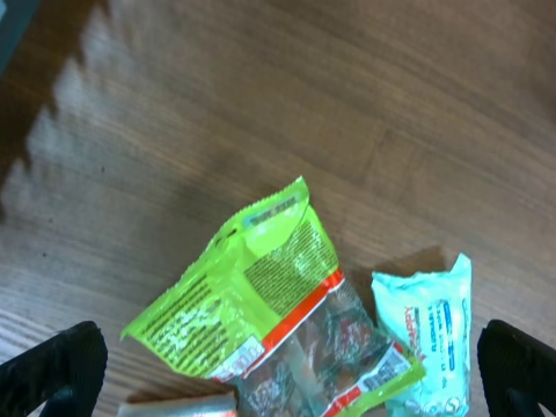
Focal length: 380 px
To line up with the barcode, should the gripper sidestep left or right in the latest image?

Right.

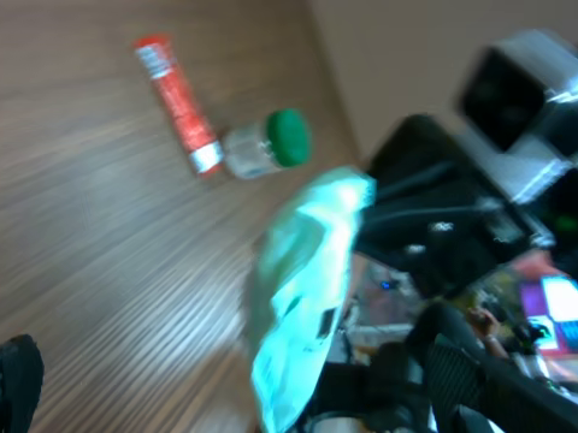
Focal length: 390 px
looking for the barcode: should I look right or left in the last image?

Left.

